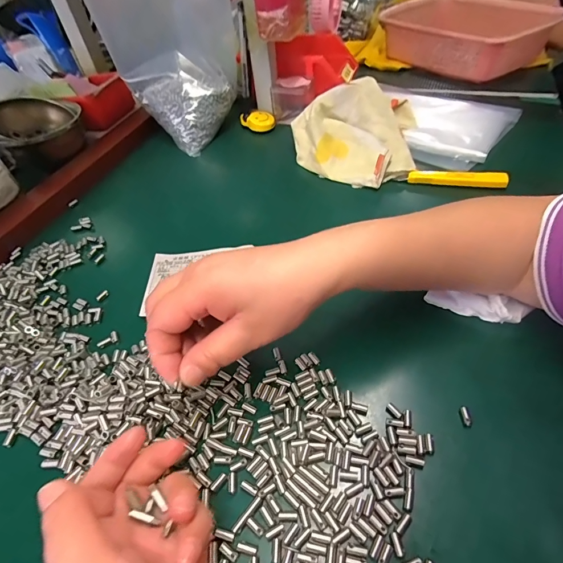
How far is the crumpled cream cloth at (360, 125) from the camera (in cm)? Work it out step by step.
Edges: (292, 132), (402, 133)
True span ≈ 15.0 cm
Span in the image = √((402 - 292)² + (133 - 132)²) = 110 px
Focal length ≈ 350 px
Depth = focal length · true span / span in the image = 350 · 15.0 / 110 = 47.7 cm
